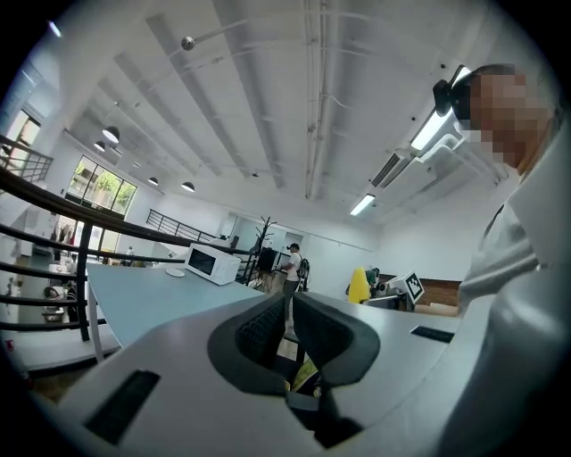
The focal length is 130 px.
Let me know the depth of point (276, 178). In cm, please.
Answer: Approx. 445.9 cm
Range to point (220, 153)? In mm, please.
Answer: Approx. 4085 mm
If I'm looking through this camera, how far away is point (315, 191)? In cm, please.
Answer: Approx. 413.0 cm
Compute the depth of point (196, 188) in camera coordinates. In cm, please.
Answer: Approx. 566.2 cm
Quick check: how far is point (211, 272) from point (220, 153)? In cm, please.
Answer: Approx. 456.1 cm
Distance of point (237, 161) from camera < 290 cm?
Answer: No
